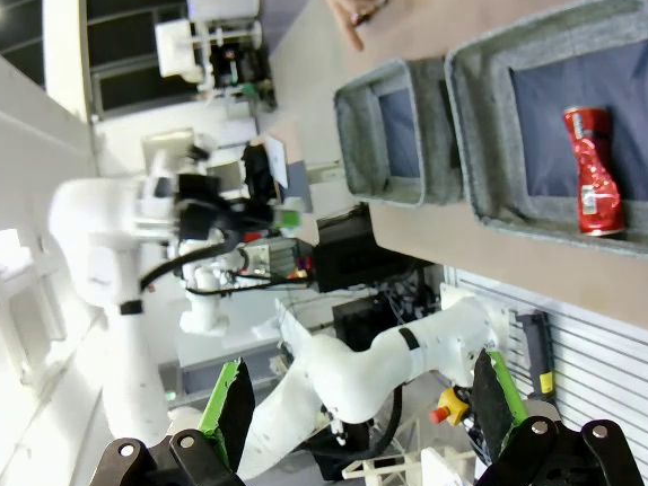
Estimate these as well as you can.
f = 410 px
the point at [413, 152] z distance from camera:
71cm
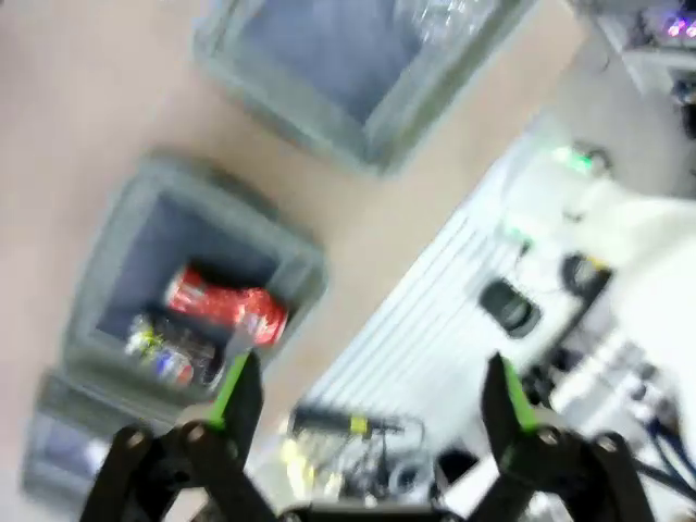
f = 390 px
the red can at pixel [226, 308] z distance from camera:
39cm
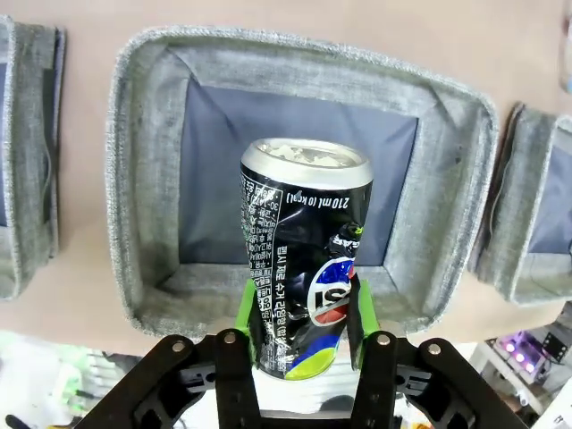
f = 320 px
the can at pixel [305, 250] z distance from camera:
11cm
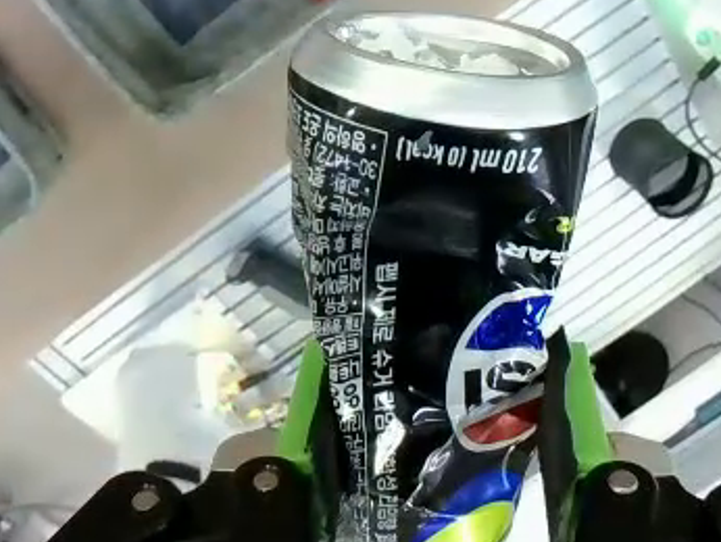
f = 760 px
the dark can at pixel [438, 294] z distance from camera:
12cm
